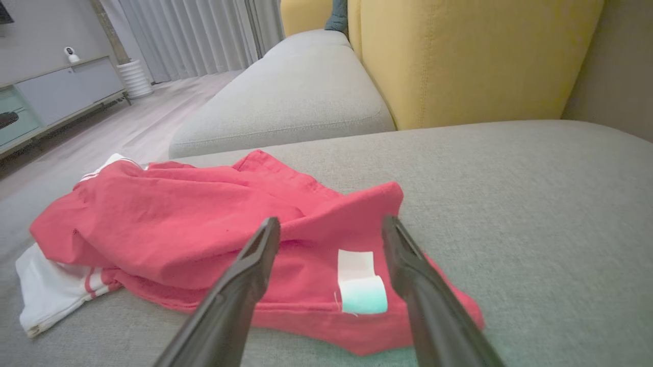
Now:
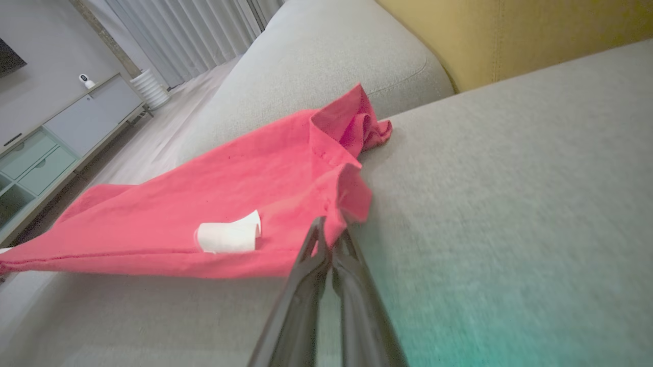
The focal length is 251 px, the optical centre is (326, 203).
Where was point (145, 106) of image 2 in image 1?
[125, 93]
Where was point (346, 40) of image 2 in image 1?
[329, 83]
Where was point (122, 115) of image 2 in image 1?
[99, 96]
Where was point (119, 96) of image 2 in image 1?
[102, 77]
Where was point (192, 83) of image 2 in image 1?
[179, 84]
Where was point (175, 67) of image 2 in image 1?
[165, 65]
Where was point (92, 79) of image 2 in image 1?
[77, 54]
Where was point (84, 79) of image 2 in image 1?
[70, 52]
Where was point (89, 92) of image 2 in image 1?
[72, 65]
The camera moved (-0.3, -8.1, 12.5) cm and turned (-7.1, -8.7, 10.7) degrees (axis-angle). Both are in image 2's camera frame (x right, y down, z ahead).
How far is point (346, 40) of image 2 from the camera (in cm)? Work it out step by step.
In image 1: (329, 83)
Lens distortion: small
With the camera's turn undone = (329, 83) rotated by (7.1, 8.7, -10.7) degrees = (342, 39)
Parallax in x = 342 - 346 = -4 px, too small to triangulate
Depth ≈ 53.2 cm
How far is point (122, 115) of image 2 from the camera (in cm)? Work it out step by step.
In image 1: (99, 96)
Lens distortion: too large to triangulate
Depth ≈ 233.2 cm
